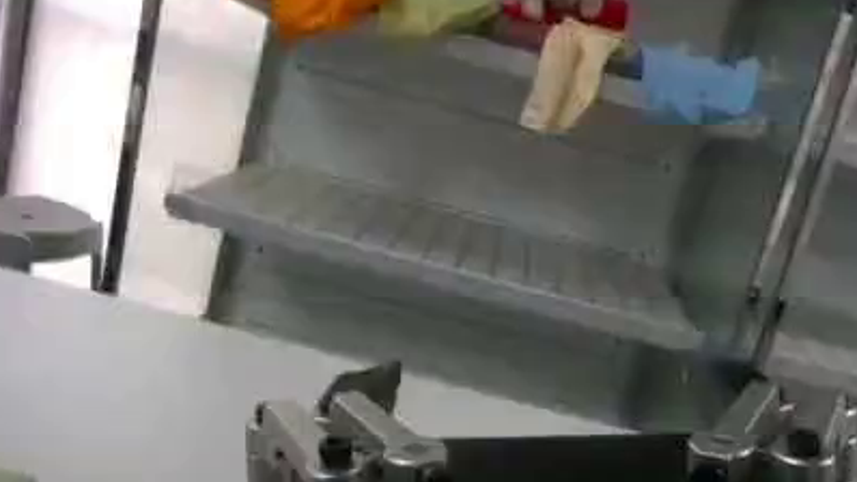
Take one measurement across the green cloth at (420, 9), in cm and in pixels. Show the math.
Physical span ≈ 16.5 cm
Endpoints: (383, 5), (490, 18)
Apparent span = √((490 − 383)² + (18 − 5)²) = 108 px
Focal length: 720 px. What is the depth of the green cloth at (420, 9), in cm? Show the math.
Depth = focal length × physical span ÷ apparent span = 720 × 16.5 ÷ 108 = 110.0 cm
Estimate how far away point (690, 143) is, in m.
1.461
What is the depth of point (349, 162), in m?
1.489
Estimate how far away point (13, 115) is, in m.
1.722
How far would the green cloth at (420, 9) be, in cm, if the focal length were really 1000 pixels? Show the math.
Depth = focal length × physical span ÷ apparent span = 1000 × 16.5 ÷ 108 = 152.8 cm
